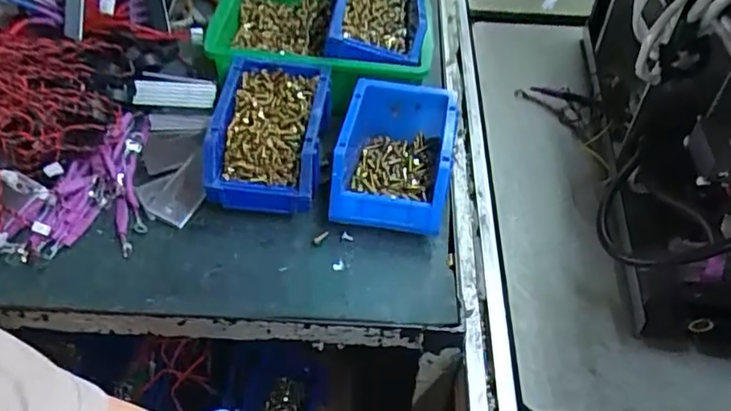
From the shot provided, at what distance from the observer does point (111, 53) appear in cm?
68.5

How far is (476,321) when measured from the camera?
0.522 metres

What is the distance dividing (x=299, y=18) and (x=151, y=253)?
1.221ft

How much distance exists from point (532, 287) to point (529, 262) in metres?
0.035

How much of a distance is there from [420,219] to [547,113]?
0.314m

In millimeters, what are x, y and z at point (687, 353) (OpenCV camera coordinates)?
(289, 133, 497)

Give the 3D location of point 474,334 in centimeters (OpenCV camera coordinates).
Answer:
(9.9, 11.7, 51.2)

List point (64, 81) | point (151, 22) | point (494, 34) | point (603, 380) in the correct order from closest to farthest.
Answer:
point (603, 380)
point (64, 81)
point (151, 22)
point (494, 34)

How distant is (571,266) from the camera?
0.594m

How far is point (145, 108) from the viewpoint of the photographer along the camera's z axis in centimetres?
65.6

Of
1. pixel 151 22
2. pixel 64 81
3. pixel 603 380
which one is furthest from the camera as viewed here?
pixel 151 22

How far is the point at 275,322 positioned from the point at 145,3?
447 millimetres

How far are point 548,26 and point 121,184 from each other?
633 millimetres

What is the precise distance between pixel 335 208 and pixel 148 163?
0.208 meters

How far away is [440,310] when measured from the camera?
0.502 meters

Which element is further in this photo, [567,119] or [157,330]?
[567,119]

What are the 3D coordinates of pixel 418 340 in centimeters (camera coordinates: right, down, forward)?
(4.7, 12.0, 50.2)

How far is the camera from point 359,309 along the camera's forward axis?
50.5cm

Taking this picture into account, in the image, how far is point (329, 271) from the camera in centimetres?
53.7

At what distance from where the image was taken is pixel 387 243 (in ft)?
1.824

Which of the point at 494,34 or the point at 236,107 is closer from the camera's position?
the point at 236,107

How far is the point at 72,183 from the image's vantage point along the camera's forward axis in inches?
22.89

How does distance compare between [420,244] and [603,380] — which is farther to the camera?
[420,244]
